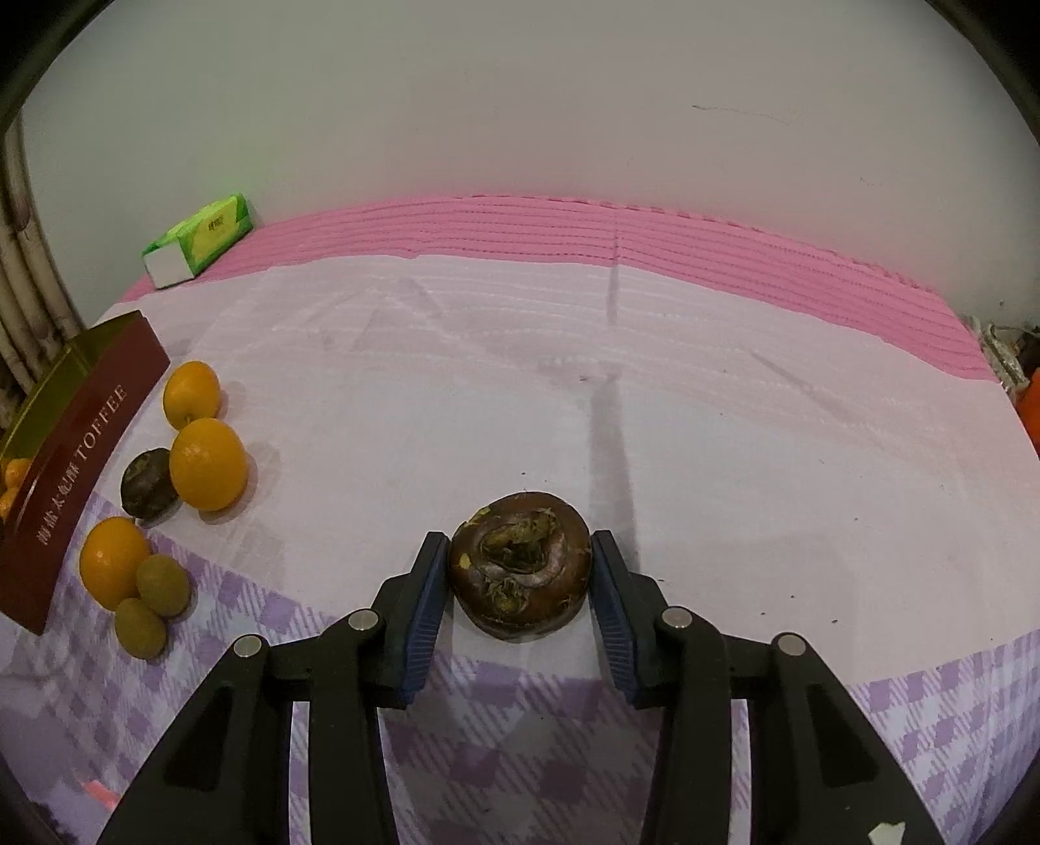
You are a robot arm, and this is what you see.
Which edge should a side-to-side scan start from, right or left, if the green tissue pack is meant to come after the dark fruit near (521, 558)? Right.
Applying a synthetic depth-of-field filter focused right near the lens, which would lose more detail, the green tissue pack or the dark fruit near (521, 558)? The green tissue pack.
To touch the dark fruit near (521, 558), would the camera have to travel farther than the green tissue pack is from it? No.
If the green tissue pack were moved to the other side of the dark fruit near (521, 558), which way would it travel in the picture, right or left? Right.
